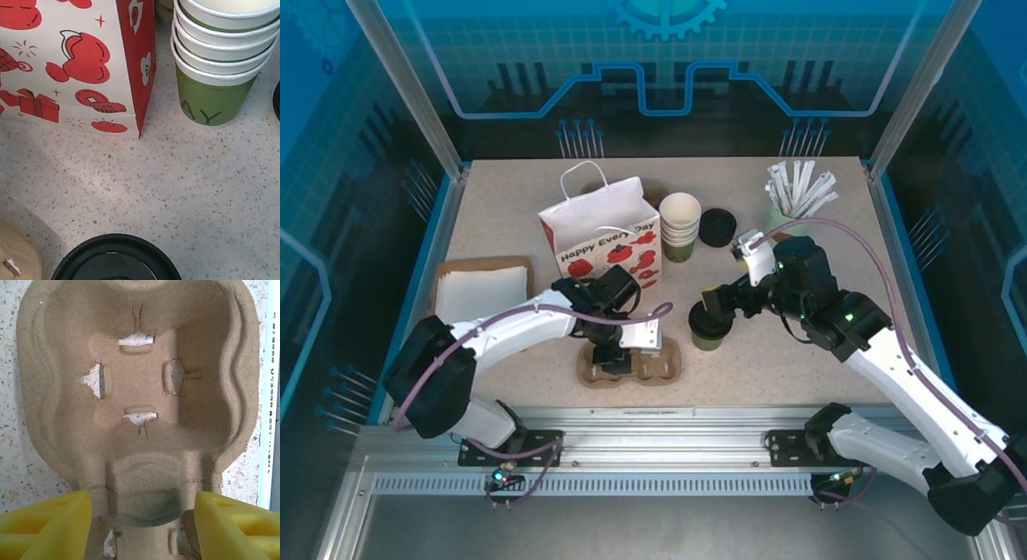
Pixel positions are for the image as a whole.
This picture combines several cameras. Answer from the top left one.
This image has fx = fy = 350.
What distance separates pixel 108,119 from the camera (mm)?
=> 363 mm
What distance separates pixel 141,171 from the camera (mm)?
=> 374 mm
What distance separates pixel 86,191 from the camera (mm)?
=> 366 mm
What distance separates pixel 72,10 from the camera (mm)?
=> 236 mm
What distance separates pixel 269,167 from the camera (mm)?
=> 369 mm
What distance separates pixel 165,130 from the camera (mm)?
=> 397 mm
